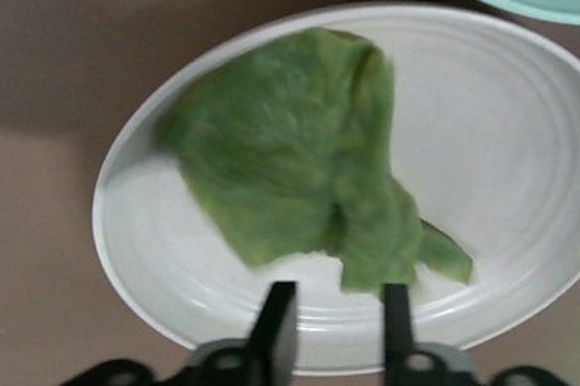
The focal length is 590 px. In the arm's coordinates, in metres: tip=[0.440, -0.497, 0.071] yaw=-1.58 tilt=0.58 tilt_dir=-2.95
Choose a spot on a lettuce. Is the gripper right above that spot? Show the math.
Lettuce: at (307, 151)
Going straight down, the gripper lands at: (323, 196)
Error right in the picture ≈ -0.003 m
Error up in the picture ≈ 0.019 m
Picture right, in the arm's axes = (cos(yaw), sin(yaw)) = (cos(-1.58), sin(-1.58)) = (-0.009, -1.000)
Picture up, in the arm's axes = (-sin(yaw), cos(yaw)) = (1.000, -0.009)
Move = error right × picture right + error up × picture up = -0.003 × (-0.009, -1.000) + 0.019 × (1.000, -0.009) = (0.019, 0.003) m
New position = tip + move = (0.440, -0.497) + (0.019, 0.003) = (0.459, -0.494) m
Distance to move = √(0.019² + 0.003²) = 0.019 m
Lined up (within 0.02 m)? 0.019 < 0.02, so yes
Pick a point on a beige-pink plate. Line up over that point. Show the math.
Beige-pink plate: at (524, 136)
Going straight down, the gripper lands at: (323, 196)
Error right in the picture ≈ 0.077 m
Error up in the picture ≈ 0.006 m
Picture right, in the arm's axes = (cos(yaw), sin(yaw)) = (cos(-1.58), sin(-1.58)) = (-0.009, -1.000)
Picture up, in the arm's axes = (-sin(yaw), cos(yaw)) = (1.000, -0.009)
Move = error right × picture right + error up × picture up = 0.077 × (-0.009, -1.000) + 0.006 × (1.000, -0.009) = (0.005, -0.077) m
New position = tip + move = (0.440, -0.497) + (0.005, -0.077) = (0.445, -0.574) m
Distance to move = √(0.005² + (-0.077)²) = 0.077 m
Already lined up (within 0.02 m)? 0.077 ≥ 0.02, so no
